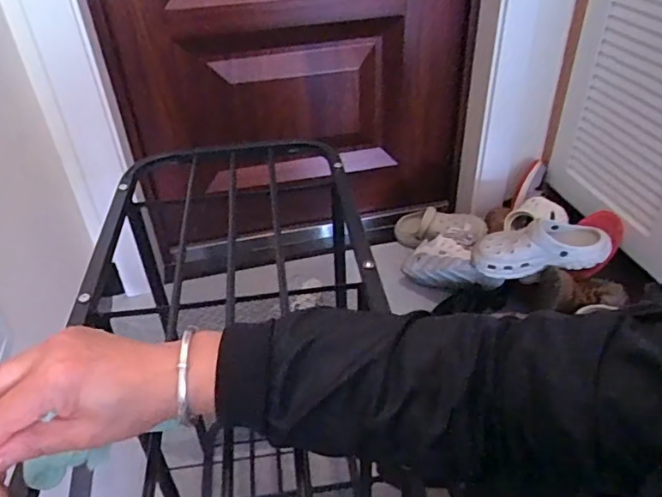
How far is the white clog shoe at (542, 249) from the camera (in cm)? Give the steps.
Edges: (471, 259), (610, 237)
Real size across the line of sight ≈ 29.3 cm
Size in pixels = √((610 - 471)² + (259 - 237)²) = 141 px
Focal length ≈ 540 px
Distance from the camera = focal length × real size / size in pixels = 540 × 29.3 / 141 = 112.2 cm
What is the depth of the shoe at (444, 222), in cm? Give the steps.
Edges: (394, 230), (486, 223)
Real size across the line of sight ≈ 24.1 cm
Size in pixels = √((486 - 394)² + (230 - 223)²) = 92 px
Distance from the camera = focal length × real size / size in pixels = 540 × 24.1 / 92 = 141.5 cm
